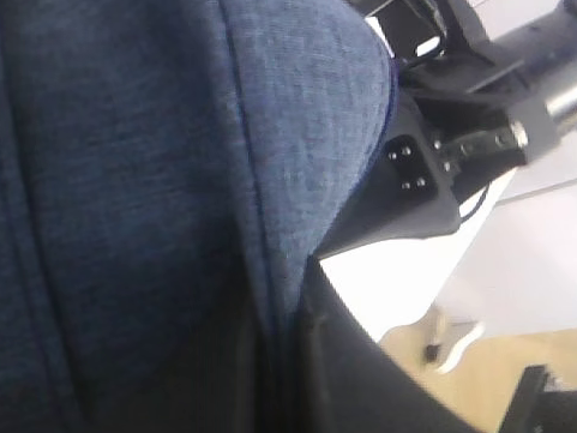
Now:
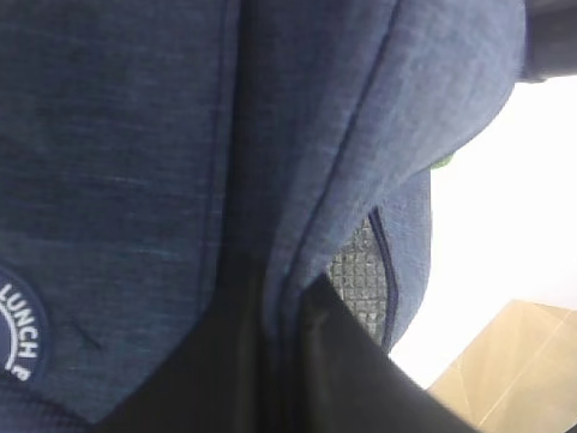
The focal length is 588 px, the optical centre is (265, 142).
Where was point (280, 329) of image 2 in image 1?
on the gripper
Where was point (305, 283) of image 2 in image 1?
on the gripper
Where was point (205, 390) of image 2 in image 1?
on the gripper
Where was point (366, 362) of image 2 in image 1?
on the gripper
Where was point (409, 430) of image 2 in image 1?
on the gripper
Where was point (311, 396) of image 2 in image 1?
on the gripper
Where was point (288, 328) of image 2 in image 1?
on the gripper
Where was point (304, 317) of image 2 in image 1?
on the gripper
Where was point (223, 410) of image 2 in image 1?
on the gripper
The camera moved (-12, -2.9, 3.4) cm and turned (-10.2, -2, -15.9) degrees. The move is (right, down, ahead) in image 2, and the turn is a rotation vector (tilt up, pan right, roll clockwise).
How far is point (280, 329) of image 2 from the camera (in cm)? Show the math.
Match in image 1: it moves with the camera, so can't triangulate
Estimated depth ≈ 9.3 cm
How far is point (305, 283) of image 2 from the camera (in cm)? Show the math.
Match in image 1: it moves with the camera, so can't triangulate
Estimated depth ≈ 10.1 cm
